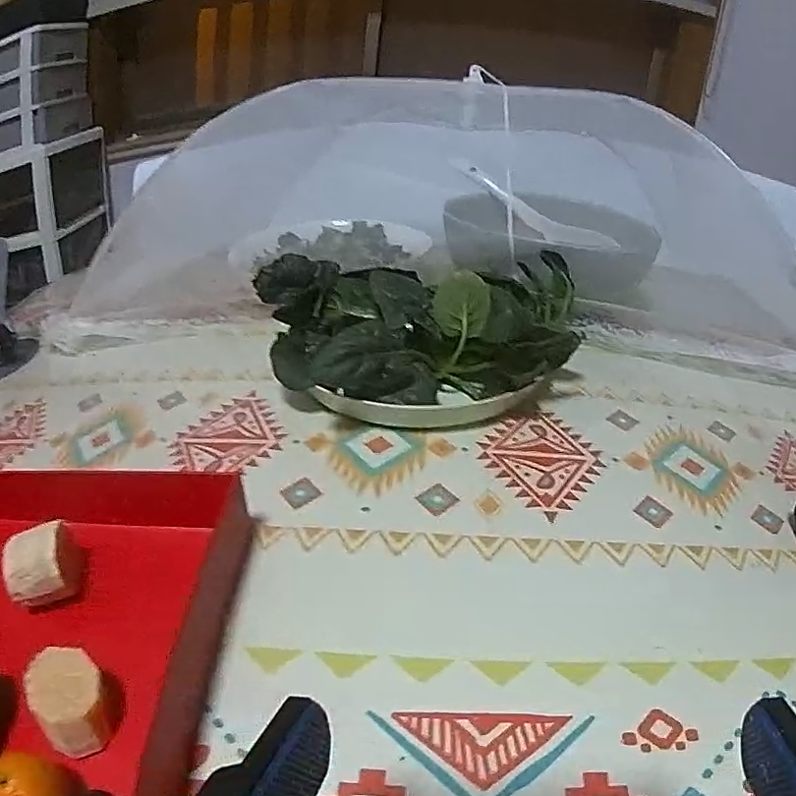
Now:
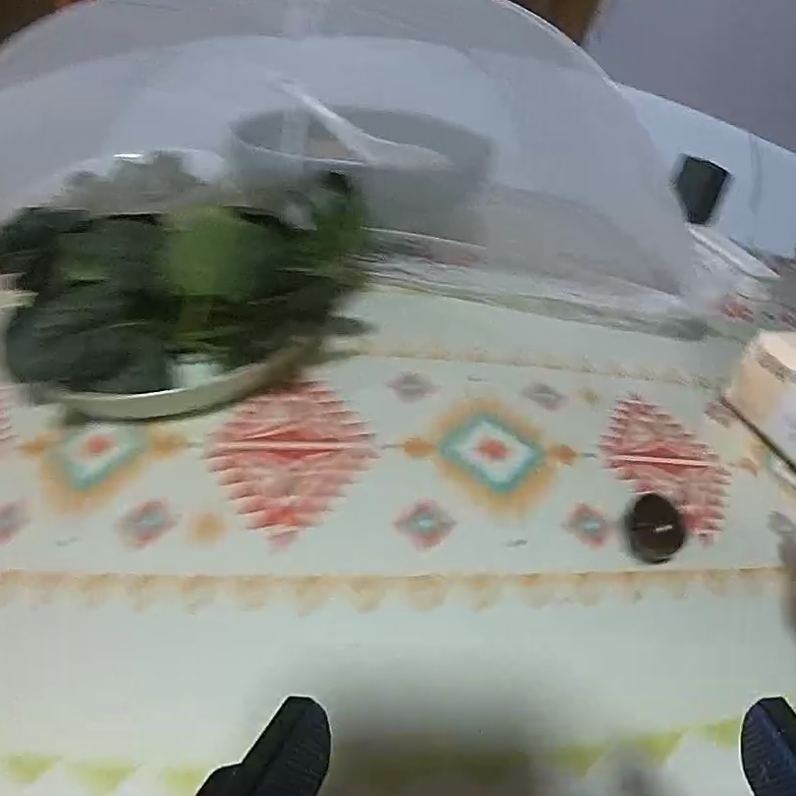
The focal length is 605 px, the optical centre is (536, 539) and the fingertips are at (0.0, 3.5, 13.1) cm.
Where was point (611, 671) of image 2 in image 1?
[794, 613]
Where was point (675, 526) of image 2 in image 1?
out of view
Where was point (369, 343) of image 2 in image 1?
[582, 387]
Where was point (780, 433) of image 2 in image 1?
out of view
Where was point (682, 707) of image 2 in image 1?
out of view
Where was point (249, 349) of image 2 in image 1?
[505, 382]
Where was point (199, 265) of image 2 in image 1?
[461, 314]
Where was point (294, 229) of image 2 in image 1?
[528, 293]
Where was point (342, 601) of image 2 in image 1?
[603, 558]
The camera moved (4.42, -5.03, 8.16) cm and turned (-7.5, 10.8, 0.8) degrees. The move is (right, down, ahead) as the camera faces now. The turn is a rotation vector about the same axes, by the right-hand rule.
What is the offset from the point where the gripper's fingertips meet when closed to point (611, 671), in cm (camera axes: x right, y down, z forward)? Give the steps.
In image 1: (794, 613)
Lens distortion: large, but it mostly cancels out here
Corrected for the turn = (794, 613) rotated by (7.5, -10.8, -0.8) degrees = (667, 529)
Parallax in y = 529 - 671 = -142 px
Pixels from centre = 529 - 539 = -10 px
Depth = (focal length × move down - pixels from centre × move ahead) / parallax = (605 × (-5.03) - (-10) × 8.16) / (-142) = (-3043.15 - (-81.6)) / (-142) = -2961.55 / (-142) = 20.9 cm
Right of the camera = (x - centre x) × depth / focal length = (611 - 536) × 20.9 / 605 = 2.6 cm
Down from the camera = (y - centre y) × depth / focal length = (671 - 539) × 20.9 / 605 = 4.6 cm
From the fingertips = (right, down, depth) - fingertips = (2.6, 4.6, 20.9) - (0.0, 3.5, 13.1) = (2.6, 1.1, 7.8) cm
Between the fingers? no
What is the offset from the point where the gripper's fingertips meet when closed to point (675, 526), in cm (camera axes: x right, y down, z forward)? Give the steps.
In image 1: out of view, so can't triangulate
Depth by eye ≈ 24.3 cm
Right of the camera = (x - centre x) × depth / focal length = (675 - 536) × 24.3 / 605 = 5.6 cm
Down from the camera = (y - centre y) × depth / focal length = (526 - 539) × 24.3 / 605 = -0.5 cm
From the fingertips = (right, down, depth) - fingertips = (5.6, -0.5, 24.3) - (0.0, 3.5, 13.1) = (5.6, -4.0, 11.2) cm
Between the fingers? no
